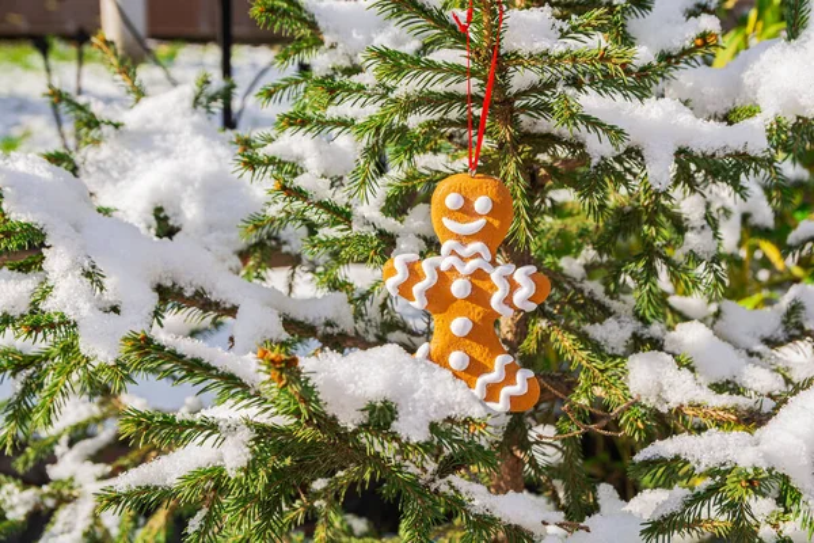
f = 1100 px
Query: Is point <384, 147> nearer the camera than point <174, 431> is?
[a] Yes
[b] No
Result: [b] No
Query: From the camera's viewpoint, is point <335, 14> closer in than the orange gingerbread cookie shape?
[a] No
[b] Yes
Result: [a] No
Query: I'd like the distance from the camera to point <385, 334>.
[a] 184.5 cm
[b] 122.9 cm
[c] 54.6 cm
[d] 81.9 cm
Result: [c] 54.6 cm
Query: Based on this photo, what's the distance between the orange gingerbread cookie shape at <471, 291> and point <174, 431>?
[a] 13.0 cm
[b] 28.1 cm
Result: [a] 13.0 cm
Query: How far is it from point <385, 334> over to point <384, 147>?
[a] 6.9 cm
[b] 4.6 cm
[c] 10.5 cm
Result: [c] 10.5 cm
